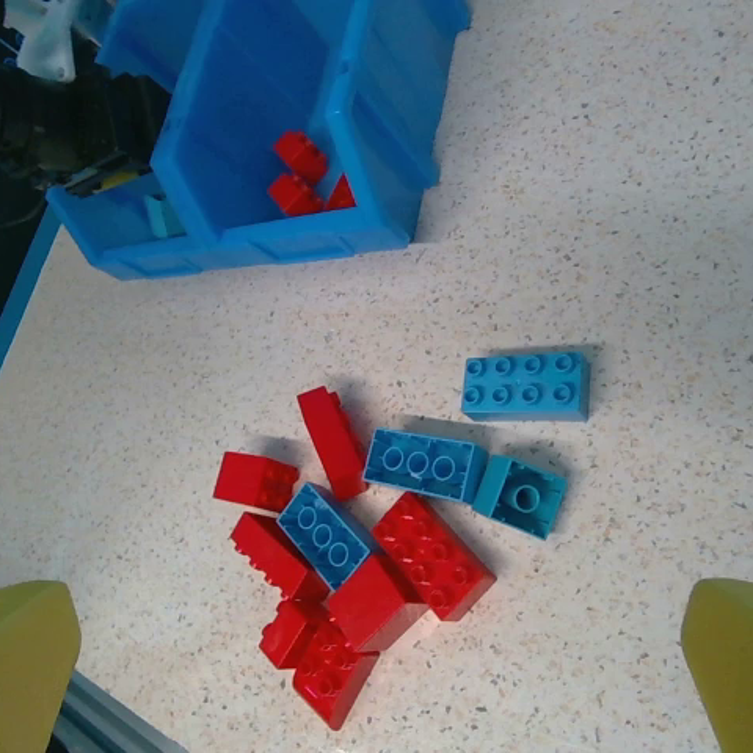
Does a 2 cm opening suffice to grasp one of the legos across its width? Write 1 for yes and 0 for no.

0

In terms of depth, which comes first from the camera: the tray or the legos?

legos

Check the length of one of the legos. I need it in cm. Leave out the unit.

6.6

